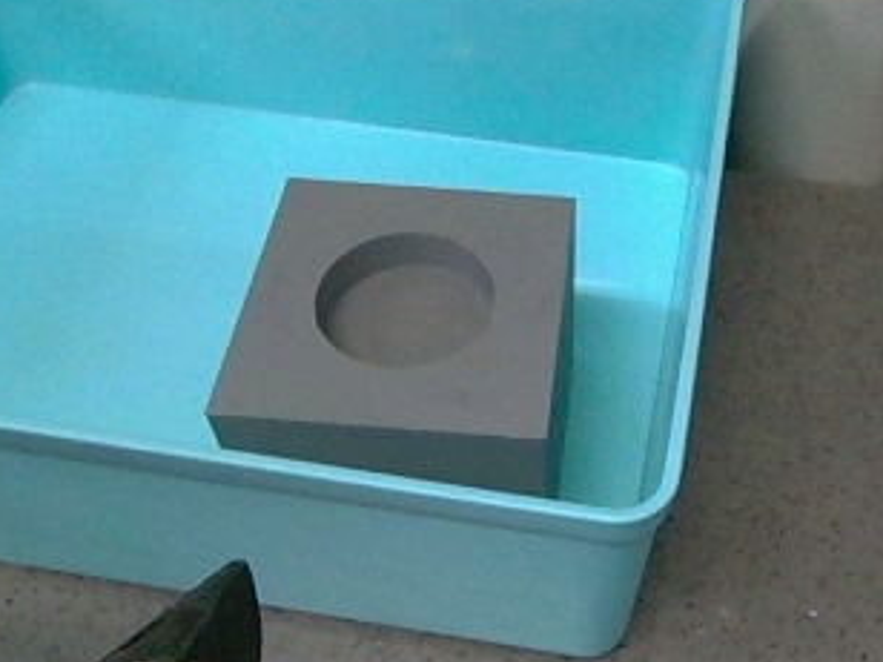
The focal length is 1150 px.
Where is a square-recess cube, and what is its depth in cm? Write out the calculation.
Position in the image: (402, 331)
Edge pixels: (244, 305), (568, 349)
Apparent size = sqrt((568 - 244)^2 + (349 - 305)^2) = 327 px
True size ≈ 9.3 cm
Depth = focal length * true size / apparent size = 1150 * 9.3 / 327 = 32.7 cm
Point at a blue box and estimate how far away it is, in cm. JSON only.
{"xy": [1, 136], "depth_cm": 47.6}
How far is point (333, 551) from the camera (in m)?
0.298
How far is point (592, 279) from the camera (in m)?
0.438
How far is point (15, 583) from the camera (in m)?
0.350
